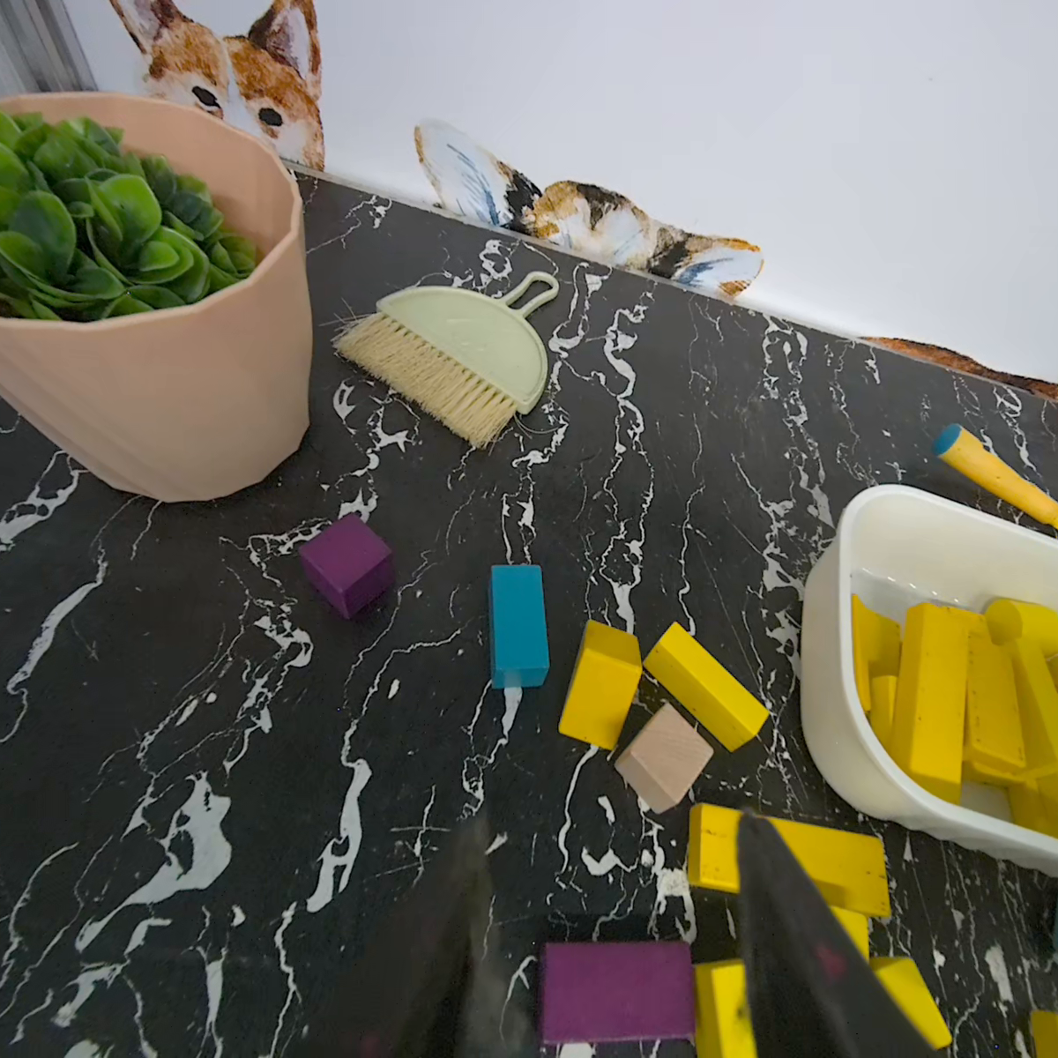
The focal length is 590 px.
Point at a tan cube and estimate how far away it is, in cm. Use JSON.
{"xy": [666, 755], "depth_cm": 25.8}
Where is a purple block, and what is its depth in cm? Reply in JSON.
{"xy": [613, 989], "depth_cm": 22.2}
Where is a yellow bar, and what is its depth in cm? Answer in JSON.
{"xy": [683, 666], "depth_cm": 28.4}
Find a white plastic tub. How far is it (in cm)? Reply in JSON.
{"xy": [919, 548], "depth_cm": 34.9}
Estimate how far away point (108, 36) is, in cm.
43.1
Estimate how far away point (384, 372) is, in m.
0.358
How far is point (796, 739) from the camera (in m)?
0.308
